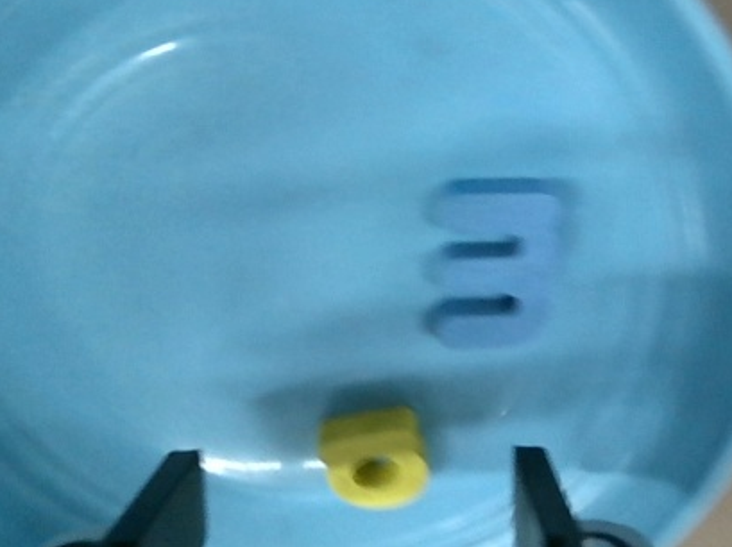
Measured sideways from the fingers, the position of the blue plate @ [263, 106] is 16 mm left.
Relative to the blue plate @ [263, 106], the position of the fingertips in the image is lower.
